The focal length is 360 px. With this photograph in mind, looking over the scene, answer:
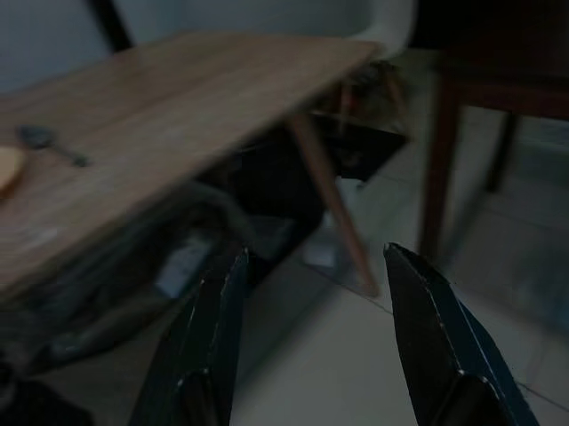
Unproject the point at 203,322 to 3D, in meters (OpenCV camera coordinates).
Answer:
(-0.018, 0.023, 0.076)

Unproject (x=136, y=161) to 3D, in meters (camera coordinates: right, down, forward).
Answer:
(-0.169, -0.055, 0.410)

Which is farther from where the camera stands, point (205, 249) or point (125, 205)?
point (205, 249)

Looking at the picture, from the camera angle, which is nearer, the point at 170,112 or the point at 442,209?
the point at 170,112

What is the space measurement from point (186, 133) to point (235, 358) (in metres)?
0.396

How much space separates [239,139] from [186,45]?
56.3 centimetres

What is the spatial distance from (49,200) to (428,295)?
0.410 meters

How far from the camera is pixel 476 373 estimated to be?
66 mm

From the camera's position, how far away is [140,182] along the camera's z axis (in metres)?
0.375

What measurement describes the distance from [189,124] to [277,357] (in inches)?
25.39

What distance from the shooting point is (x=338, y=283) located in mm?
1045

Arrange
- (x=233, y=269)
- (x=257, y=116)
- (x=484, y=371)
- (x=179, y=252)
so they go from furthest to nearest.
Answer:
(x=179, y=252)
(x=257, y=116)
(x=233, y=269)
(x=484, y=371)

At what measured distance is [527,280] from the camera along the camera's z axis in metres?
0.959

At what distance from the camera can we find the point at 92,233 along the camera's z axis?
32.8 cm

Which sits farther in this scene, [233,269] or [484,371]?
[233,269]

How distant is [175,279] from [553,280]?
0.944m

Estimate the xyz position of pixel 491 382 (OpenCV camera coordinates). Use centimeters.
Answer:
(3.6, 3.0, 6.4)

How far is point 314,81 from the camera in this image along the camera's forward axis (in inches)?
20.23

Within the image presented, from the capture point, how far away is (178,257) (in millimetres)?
691

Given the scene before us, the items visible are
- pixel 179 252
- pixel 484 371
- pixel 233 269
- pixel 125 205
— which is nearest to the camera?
pixel 484 371

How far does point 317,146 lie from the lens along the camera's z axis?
74.2 centimetres

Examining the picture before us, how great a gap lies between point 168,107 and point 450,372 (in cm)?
52.2

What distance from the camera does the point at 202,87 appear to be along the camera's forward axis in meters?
0.570
